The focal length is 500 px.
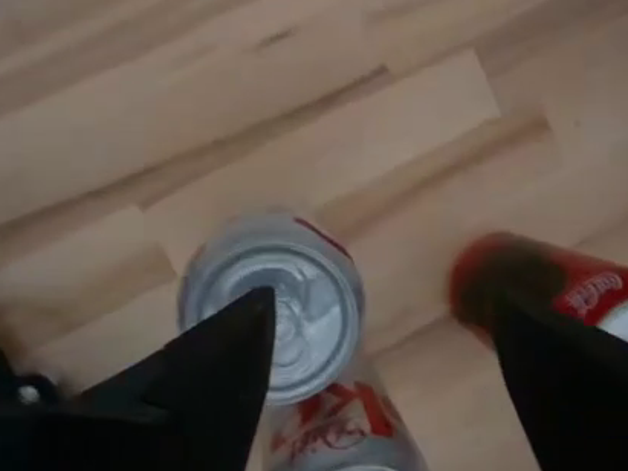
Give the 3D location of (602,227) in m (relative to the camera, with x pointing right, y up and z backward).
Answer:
(0.180, 0.005, -0.296)

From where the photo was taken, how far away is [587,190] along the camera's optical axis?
292mm

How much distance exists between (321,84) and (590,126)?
164 mm

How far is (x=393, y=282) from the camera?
0.287 meters

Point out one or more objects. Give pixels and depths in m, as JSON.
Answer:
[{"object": "silver can", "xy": [318, 308], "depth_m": 0.160}, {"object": "red can", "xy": [584, 298], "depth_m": 0.184}]

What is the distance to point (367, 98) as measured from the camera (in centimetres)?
27.1

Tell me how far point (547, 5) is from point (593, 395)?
272 millimetres

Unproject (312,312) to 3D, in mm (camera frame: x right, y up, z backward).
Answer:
(0, -25, -160)

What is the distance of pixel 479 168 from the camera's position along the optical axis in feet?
0.928

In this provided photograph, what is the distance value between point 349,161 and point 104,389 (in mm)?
224

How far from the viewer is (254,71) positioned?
263mm

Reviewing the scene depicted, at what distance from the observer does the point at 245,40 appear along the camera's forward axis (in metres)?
0.260

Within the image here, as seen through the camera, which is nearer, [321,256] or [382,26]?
[321,256]

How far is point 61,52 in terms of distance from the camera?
0.826ft

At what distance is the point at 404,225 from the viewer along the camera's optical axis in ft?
0.929

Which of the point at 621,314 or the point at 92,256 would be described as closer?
the point at 621,314

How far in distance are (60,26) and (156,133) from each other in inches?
2.68
